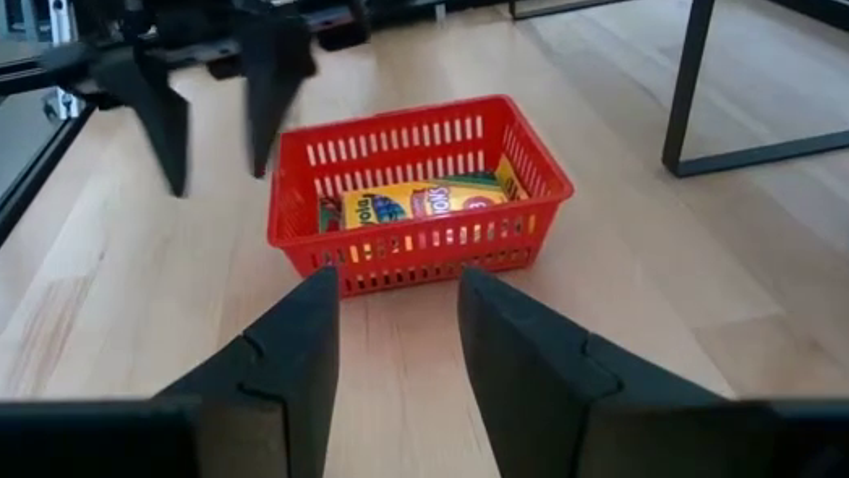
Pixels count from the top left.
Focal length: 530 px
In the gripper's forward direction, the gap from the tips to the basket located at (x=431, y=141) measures 246 mm.
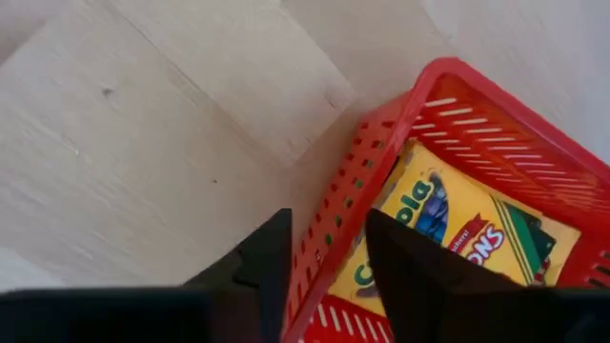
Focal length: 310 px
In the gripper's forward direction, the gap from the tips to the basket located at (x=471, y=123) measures 7 mm.
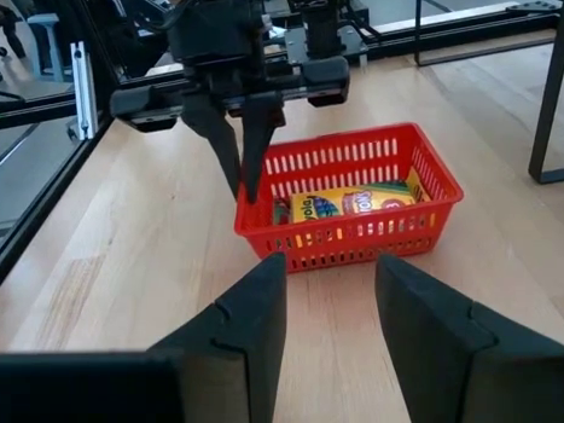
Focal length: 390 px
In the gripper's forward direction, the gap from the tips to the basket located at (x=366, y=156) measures 245 mm.
